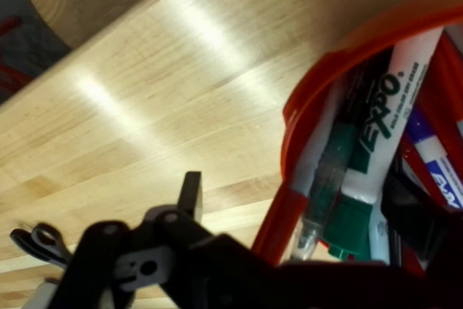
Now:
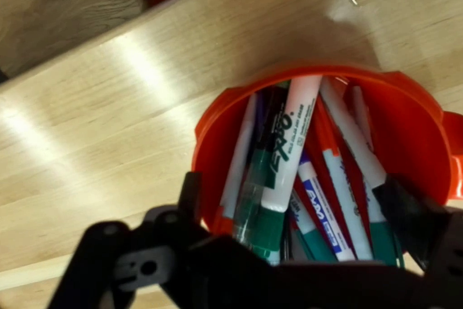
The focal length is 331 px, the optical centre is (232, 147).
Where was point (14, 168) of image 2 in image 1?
[83, 148]
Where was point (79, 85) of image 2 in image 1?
[133, 57]
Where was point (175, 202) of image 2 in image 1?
[247, 178]
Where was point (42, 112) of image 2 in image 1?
[101, 90]
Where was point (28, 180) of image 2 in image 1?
[97, 159]
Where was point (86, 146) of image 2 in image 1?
[149, 123]
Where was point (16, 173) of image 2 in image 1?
[86, 153]
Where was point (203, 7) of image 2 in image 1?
out of view
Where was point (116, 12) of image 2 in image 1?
out of view
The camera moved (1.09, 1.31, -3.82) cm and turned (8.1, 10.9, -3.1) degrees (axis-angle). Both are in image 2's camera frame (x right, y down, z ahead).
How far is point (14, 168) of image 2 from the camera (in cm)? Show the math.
Match in image 1: (83, 148)
Lens distortion: small
Corrected for the turn = (83, 148) rotated by (-8.1, -10.9, 3.1) degrees = (-4, 187)
Parallax in y = 187 - 168 = 19 px
Pixels from centre = 187 - 147 = 40 px
Depth = (focal length × move down - pixels from centre × move ahead) / parallax = (331 × 1.31 - 40 × (-3.82)) / 19 = (433.61 - (-152.8)) / 19 = 586.41 / 19 = 30.9 cm
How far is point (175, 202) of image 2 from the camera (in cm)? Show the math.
Match in image 1: (247, 178)
Lens distortion: small
Corrected for the turn = (247, 178) rotated by (-8.1, -10.9, 3.1) degrees = (180, 226)
Parallax in y = 226 - 202 = 24 px
Pixels from centre = 226 - 147 = 79 px
Depth = (focal length × move down - pixels from centre × move ahead) / parallax = (331 × 1.31 - 79 × (-3.82)) / 24 = (433.61 - (-301.78)) / 24 = 735.39 / 24 = 30.6 cm
